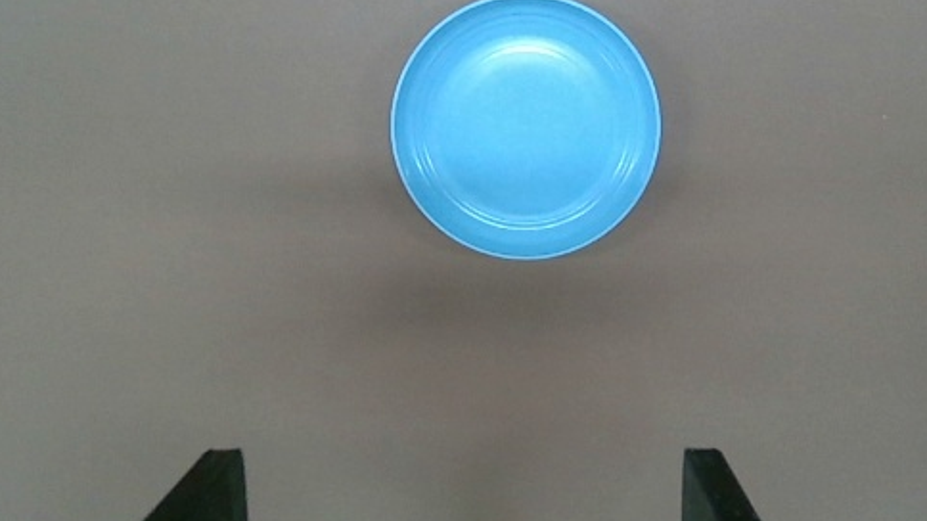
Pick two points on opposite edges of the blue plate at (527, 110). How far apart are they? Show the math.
Actual span ~ 19.7 cm
Opposite edges: (391, 126), (659, 126)
Span in pixels = 659 - 391 = 268 px
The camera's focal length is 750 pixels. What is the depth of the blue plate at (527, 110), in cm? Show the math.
Distance = focal length * actual span / span in pixels = 750 * 19.7 / 268 = 55.1 cm
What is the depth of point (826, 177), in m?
0.578
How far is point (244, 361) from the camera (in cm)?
60.8
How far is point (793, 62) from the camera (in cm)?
55.8
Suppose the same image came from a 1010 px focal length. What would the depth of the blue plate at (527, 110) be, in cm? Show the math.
Distance = focal length * actual span / span in pixels = 1010 * 19.7 / 268 = 74.2 cm
